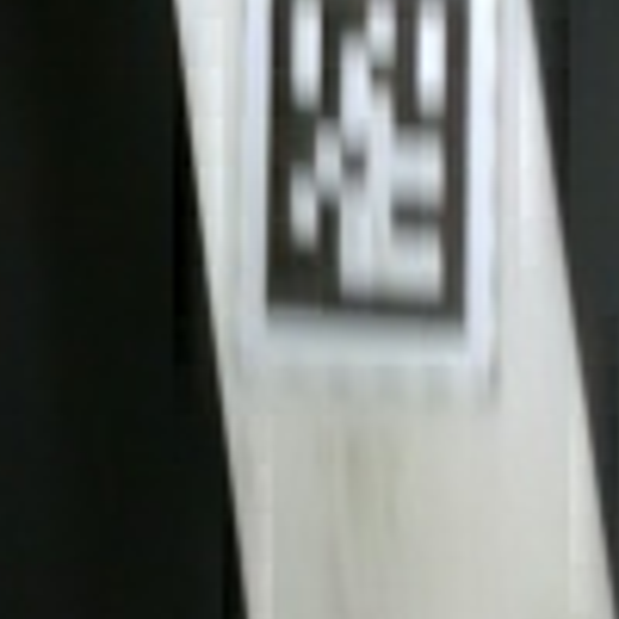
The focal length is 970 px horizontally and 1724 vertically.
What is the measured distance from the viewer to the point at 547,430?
13.3 cm

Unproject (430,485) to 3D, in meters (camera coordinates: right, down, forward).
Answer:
(0.016, 0.013, 0.132)

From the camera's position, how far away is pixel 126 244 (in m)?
0.133

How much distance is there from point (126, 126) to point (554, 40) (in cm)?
5.9

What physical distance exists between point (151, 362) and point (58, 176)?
2.0 cm

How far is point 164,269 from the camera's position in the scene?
133 mm

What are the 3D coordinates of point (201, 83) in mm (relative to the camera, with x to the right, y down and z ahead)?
(-15, -18, 135)

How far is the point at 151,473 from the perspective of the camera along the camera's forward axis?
0.430ft

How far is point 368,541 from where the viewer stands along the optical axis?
131 millimetres

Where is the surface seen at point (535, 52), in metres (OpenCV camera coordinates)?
(0.031, -0.020, 0.137)

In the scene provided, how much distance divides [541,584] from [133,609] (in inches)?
2.12

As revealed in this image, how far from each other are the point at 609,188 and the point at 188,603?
65mm

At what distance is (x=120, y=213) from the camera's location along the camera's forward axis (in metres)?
0.133

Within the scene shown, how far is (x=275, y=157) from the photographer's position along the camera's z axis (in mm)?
134

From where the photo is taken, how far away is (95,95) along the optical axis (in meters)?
0.134

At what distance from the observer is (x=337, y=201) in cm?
13.4

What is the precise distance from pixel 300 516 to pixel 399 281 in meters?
0.022
